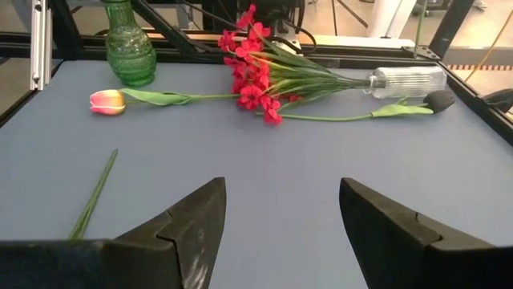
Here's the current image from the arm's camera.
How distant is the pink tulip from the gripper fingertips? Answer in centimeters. Approx. 35.0 centimeters.
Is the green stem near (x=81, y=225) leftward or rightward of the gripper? Left.
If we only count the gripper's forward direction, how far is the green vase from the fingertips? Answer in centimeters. Approx. 32.4 centimeters.
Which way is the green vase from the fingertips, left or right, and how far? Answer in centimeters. Left by 21.0 centimeters.
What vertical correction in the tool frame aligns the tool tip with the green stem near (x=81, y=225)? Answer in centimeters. Down by 10.7 centimeters.
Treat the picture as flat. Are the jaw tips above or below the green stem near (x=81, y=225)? Above.
